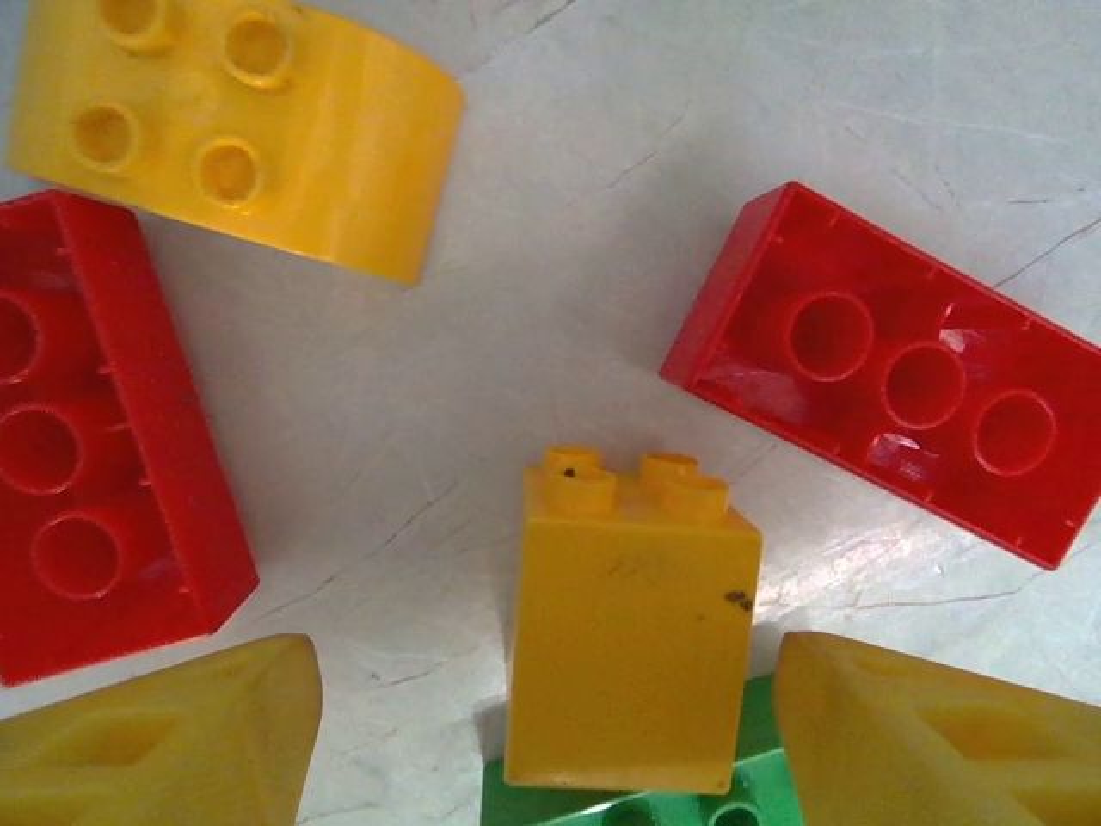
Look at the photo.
distance from camera to the table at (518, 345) ... 114 mm
the upright yellow brick size along longest axis ... 48 mm
true distance the upright yellow brick at (628, 646) to the table ... 52 mm
width (the upright yellow brick) ... 31 mm
